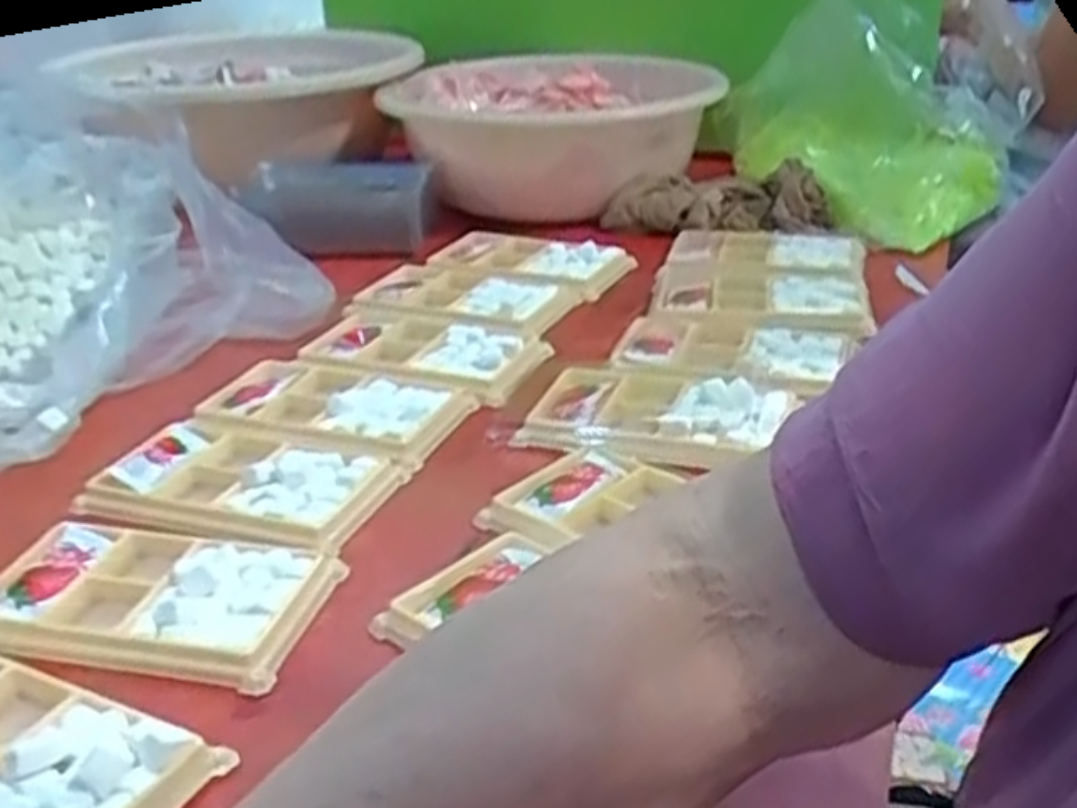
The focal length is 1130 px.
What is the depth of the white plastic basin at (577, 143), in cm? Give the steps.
Endpoints: (375, 93), (727, 93)
Physical span ≈ 30.1 cm
Span in the image = 727 − 375 = 352 px
Depth = focal length × physical span / span in the image = 1130 × 30.1 / 352 = 96.6 cm
